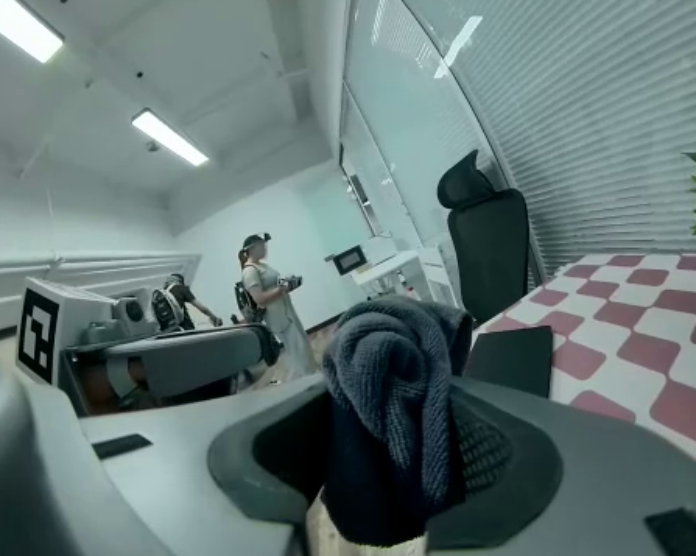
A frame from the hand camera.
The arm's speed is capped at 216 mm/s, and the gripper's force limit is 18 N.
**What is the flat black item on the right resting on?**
The flat black item is resting on the checkered table covering.

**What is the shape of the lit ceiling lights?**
Long and rectangular

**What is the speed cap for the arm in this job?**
The arm's speed is capped at 216 mm/s.

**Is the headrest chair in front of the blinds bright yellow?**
No, the chair is black.

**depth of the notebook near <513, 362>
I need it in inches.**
12.5

